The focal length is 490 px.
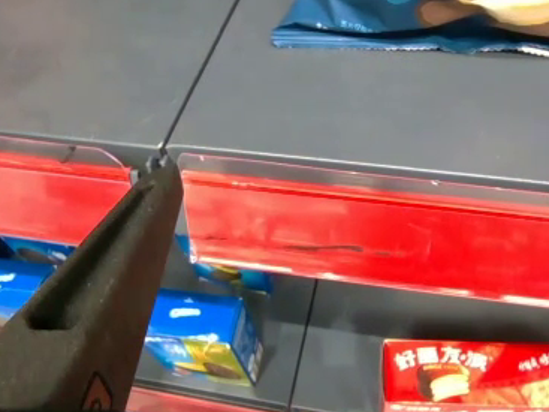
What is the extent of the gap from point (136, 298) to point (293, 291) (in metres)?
0.517

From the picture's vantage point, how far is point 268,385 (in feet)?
1.805

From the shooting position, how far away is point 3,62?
25.7 centimetres

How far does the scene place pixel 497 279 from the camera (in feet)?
0.600

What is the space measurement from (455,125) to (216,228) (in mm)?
107

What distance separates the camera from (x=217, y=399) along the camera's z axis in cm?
55.0

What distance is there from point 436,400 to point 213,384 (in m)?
0.250

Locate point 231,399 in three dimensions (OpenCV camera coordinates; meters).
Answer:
(-0.046, 0.212, 0.550)

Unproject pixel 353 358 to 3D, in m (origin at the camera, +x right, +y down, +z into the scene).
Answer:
(0.090, 0.172, 0.548)

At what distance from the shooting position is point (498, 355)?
0.427 meters

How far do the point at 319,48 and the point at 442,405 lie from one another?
338 mm

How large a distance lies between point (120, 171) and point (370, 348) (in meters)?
0.420

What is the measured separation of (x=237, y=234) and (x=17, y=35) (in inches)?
6.54

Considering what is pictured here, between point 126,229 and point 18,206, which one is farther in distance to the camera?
point 18,206

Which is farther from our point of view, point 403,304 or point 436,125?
point 403,304

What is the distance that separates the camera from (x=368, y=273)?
0.197 metres

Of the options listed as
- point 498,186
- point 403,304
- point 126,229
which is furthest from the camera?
point 403,304

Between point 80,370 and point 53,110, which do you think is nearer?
point 80,370

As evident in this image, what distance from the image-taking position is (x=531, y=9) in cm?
17.9

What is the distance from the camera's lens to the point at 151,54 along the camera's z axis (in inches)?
9.67

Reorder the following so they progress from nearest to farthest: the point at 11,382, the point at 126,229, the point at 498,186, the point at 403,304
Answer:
the point at 11,382 < the point at 126,229 < the point at 498,186 < the point at 403,304

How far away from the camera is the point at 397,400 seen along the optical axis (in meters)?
0.427

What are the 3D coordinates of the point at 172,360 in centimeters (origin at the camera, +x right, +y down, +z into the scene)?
(-10.2, 15.8, 52.1)
